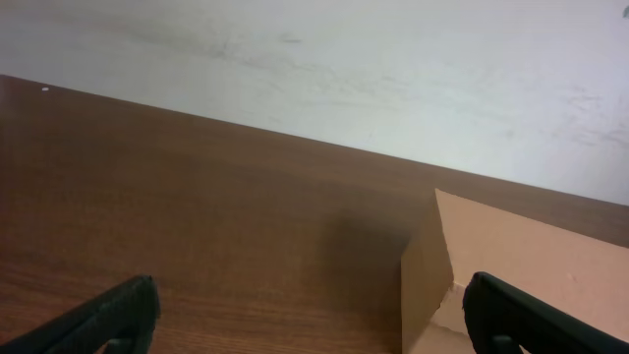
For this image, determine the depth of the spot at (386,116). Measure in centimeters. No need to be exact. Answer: Depth: 61 cm.
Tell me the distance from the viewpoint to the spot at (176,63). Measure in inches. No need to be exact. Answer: I'd say 22 in.
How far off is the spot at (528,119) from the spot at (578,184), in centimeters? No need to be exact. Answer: I get 21 cm.
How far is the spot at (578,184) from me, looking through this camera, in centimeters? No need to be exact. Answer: Close to 67 cm.
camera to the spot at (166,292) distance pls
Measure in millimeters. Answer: About 275 mm from the camera.
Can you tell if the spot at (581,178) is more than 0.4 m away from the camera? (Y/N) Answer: Y
